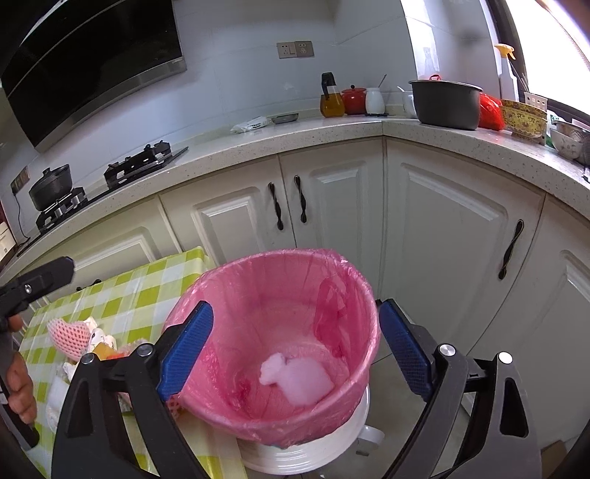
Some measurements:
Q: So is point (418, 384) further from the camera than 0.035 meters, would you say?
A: Yes.
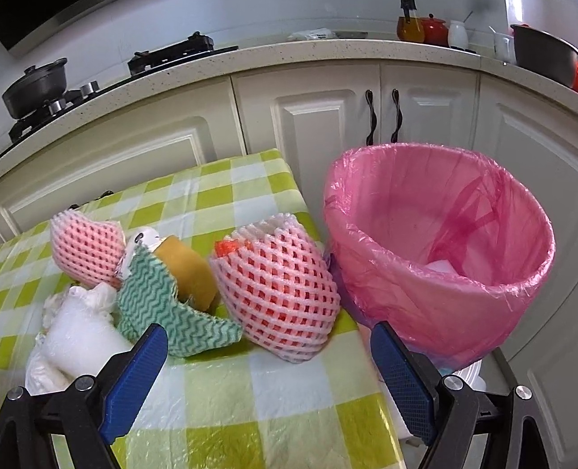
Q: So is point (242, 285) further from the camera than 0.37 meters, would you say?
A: No.
